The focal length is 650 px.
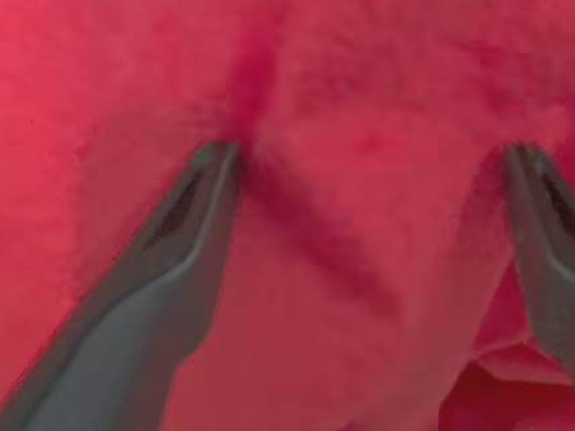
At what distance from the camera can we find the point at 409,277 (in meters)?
0.10

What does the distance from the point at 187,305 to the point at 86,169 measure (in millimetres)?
36

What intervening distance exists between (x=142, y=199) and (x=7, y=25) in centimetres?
3.6

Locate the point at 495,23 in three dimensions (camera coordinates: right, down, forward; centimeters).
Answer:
(3.2, -2.9, 9.3)

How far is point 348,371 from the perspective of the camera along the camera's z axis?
107 millimetres

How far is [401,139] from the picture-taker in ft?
0.33

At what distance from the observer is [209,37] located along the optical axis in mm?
103

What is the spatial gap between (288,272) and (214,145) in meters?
0.02

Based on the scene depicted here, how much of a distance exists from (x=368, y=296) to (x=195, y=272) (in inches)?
1.21

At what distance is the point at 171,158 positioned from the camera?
107 mm

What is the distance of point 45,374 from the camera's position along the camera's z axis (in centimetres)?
7.1

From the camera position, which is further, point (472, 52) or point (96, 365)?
point (472, 52)

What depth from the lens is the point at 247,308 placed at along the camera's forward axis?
10.7 centimetres

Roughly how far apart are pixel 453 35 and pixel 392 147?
2.0 centimetres

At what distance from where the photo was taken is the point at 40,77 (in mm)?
107

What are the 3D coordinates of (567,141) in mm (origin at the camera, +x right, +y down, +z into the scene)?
(46, -12, 101)

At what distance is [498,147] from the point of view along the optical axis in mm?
101

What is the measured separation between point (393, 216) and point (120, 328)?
0.04 m

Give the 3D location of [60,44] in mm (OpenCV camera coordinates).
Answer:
(-37, -28, 106)

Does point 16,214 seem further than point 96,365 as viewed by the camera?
Yes
